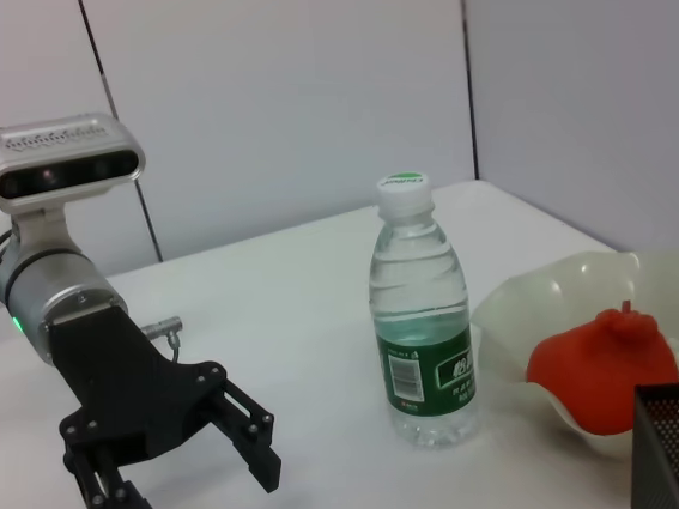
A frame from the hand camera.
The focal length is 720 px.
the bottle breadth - 5.9 cm
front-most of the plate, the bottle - the bottle
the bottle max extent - 18.0 cm
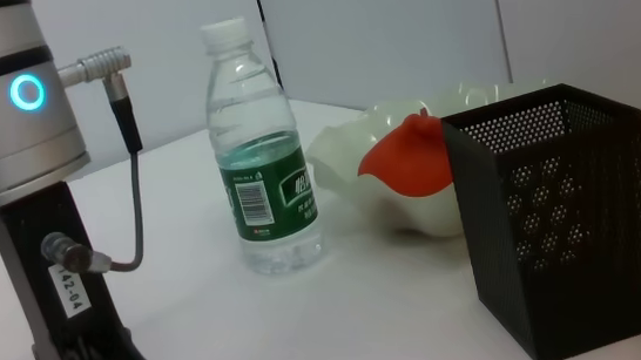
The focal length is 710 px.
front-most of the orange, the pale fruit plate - the orange
